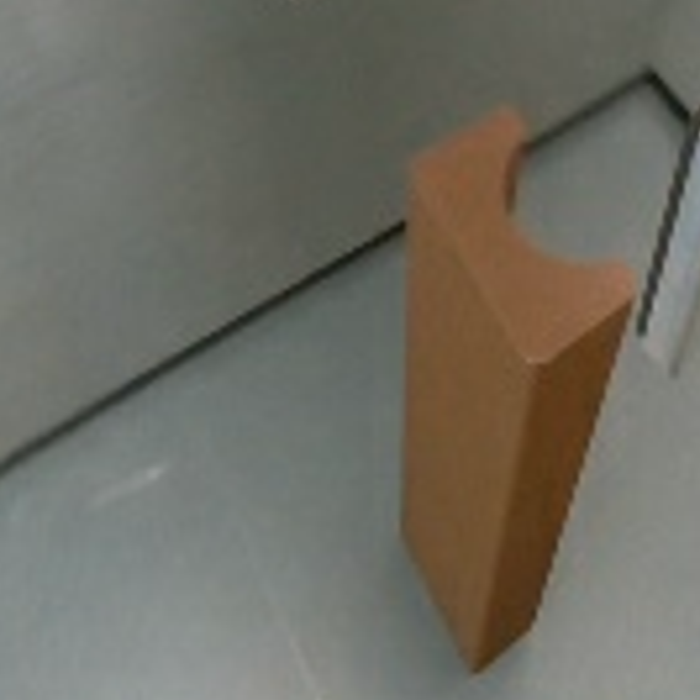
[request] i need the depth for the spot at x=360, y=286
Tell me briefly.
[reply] Close to 352 millimetres.
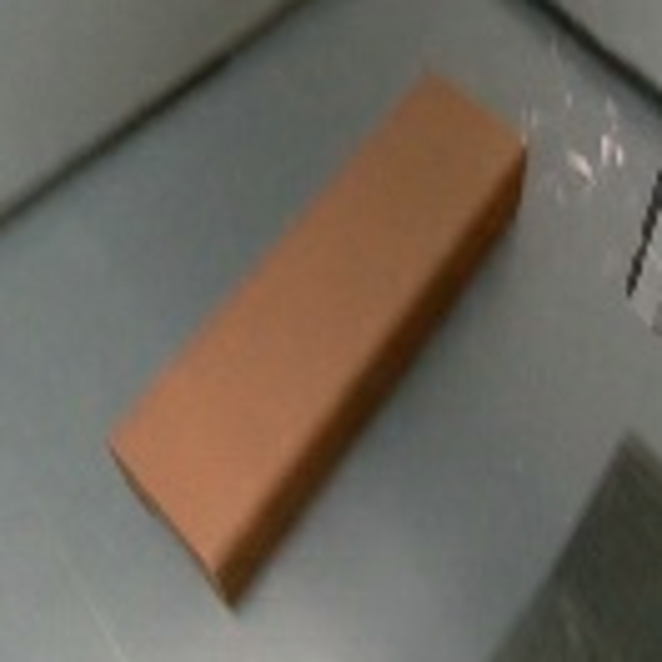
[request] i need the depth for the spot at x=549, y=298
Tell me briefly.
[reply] Close to 278 millimetres.
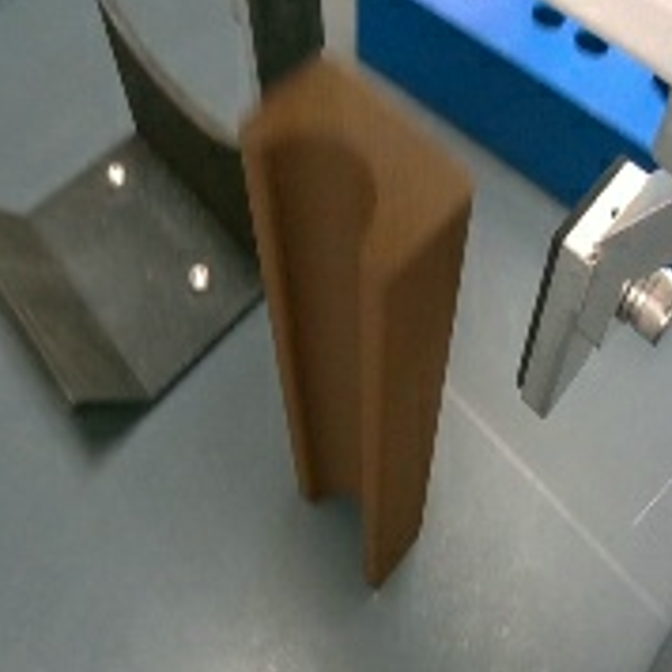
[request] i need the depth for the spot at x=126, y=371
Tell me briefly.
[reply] Close to 275 millimetres.
